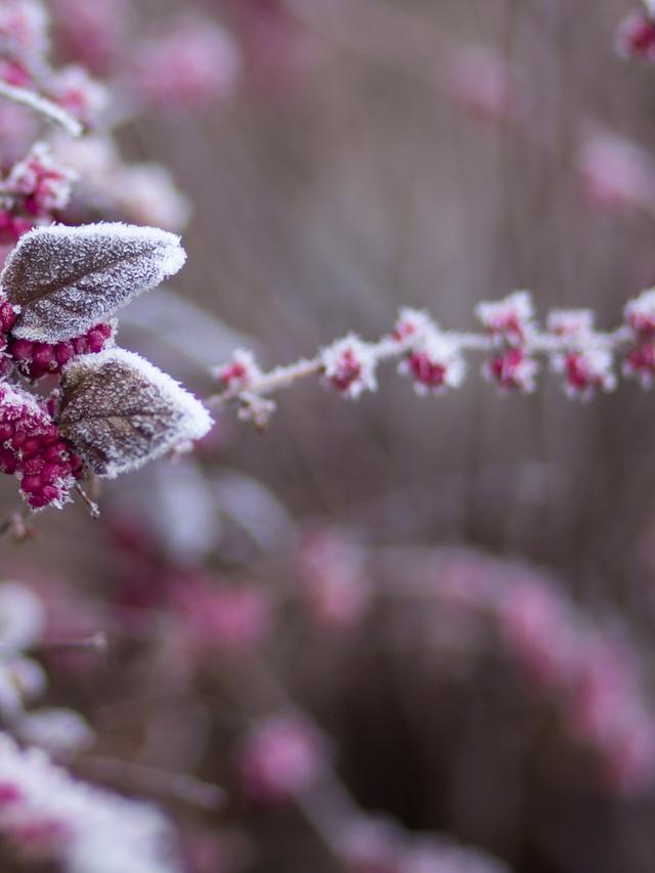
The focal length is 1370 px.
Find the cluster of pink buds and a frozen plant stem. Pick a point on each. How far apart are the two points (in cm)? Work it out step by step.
Cluster of pink buds: at (56, 352), depth ≈ 22.6 cm
Frozen plant stem: at (452, 349), depth ≈ 24.6 cm
Gap in the image plane ≈ 6.7 cm
Depth gap = 24.6 − 22.6 = 2.0 cm
Total distance = √(gap in the image plane² + depth gap²) = √(6.7² + 2.0²) = 7.0 cm
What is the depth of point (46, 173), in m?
0.242
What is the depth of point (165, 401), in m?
0.214
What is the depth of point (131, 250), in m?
0.217
